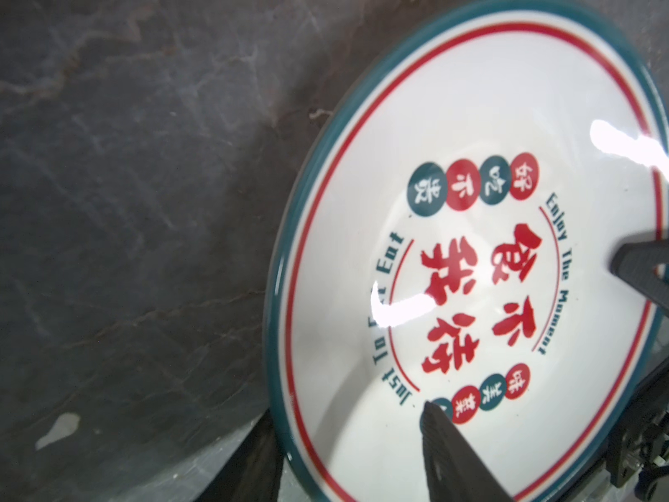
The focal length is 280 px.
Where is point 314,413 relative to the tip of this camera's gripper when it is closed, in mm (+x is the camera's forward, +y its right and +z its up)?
(1, -13, 1)

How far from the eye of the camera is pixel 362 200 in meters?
0.091

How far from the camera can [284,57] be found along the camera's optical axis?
0.084 m

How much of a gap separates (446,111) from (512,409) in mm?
140

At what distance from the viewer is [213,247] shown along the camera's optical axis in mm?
87

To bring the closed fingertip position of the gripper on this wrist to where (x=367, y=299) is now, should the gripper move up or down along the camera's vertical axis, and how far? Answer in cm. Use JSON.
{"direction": "up", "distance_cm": 3.6}

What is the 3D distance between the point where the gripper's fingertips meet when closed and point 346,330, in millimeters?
27

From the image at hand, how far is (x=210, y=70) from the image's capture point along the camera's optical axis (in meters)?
0.079

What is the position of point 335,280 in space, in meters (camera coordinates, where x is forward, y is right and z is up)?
(0.093, 0.001, -0.009)

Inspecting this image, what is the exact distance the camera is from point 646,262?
127mm

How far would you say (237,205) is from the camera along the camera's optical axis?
87 mm

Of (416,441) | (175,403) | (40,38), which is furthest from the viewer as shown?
(416,441)

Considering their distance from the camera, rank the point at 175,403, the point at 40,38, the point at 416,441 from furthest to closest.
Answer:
the point at 416,441, the point at 175,403, the point at 40,38

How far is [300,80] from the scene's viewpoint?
87 mm

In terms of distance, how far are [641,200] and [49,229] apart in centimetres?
22.8

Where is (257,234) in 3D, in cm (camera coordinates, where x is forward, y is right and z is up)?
(9.1, -2.4, 0.5)

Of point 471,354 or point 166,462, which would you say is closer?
point 166,462

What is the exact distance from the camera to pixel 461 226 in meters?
0.109

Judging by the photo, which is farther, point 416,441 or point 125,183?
point 416,441

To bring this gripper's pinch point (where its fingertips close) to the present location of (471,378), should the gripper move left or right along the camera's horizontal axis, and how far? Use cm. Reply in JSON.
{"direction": "right", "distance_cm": 5.8}

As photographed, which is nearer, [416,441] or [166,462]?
[166,462]

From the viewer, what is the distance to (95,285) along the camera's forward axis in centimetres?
8.0

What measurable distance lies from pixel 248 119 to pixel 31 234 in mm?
59

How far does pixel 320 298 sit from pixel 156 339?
1.96 inches

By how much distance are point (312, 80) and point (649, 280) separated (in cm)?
18.1

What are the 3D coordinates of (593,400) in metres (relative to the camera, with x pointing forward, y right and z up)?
(0.150, 0.151, -0.081)
